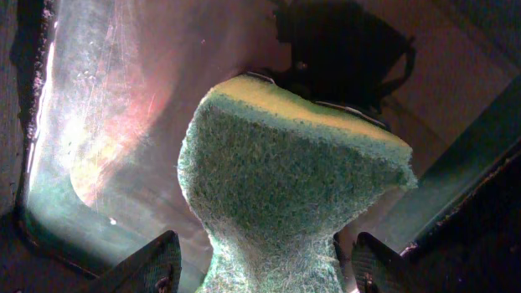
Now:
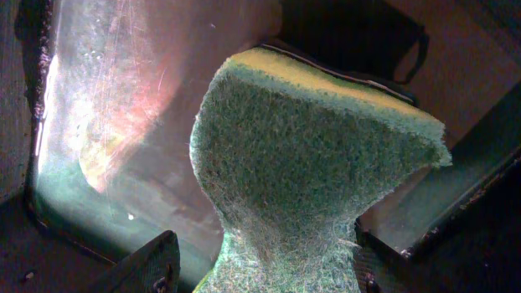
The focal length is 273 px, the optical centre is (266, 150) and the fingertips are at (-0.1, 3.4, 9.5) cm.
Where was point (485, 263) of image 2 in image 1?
[459, 278]
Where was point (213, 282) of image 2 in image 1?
out of view
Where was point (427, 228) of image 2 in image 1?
[408, 243]
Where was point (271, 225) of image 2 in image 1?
[254, 244]
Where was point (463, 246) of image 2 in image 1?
[440, 261]
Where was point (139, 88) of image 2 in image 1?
[130, 110]
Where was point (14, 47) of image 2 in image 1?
[9, 72]
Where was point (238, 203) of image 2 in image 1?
[224, 222]
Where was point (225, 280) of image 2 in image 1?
out of view
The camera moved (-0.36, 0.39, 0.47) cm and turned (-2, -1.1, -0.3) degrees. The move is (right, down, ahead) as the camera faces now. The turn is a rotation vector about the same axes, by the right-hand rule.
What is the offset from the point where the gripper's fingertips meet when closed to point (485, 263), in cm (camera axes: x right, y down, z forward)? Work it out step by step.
Match in image 1: (459, 278)
Lens distortion: small
With the camera's turn undone = (459, 278) rotated by (2, 1.1, 0.3) degrees = (463, 269)
Shift in x = 463 - 485 = -22 px
Pixels from centre = 463 - 266 = 197 px
Depth = (focal length * move right - pixels from centre * move ahead) / shift = (273 * (-0.36) - 197 * 0.47) / (-22) = (-98.28 - 92.59) / (-22) = -190.87 / (-22) = 8.7 cm
Right of the camera: about 7.1 cm
Down from the camera: about 3.7 cm
Offset = (right, down, depth) - fingertips = (7.1, 3.7, 8.7) - (-0.1, 3.4, 9.5) = (7.2, 0.3, -0.8) cm
If I closed now, would that point be between the fingertips? no
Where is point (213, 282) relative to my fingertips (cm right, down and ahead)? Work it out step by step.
Match in image 1: out of view, so can't triangulate
Estimated depth: about 10.3 cm
Right of the camera = (x - centre x) * depth / focal length = (213 - 266) * 10.3 / 273 = -2.0 cm
Down from the camera = (y - centre y) * depth / focal length = (282 - 150) * 10.3 / 273 = 5.0 cm
Offset = (right, down, depth) - fingertips = (-2.0, 5.0, 10.3) - (-0.1, 3.4, 9.5) = (-1.9, 1.6, 0.8) cm
If I closed now, would that point be between the fingertips? no
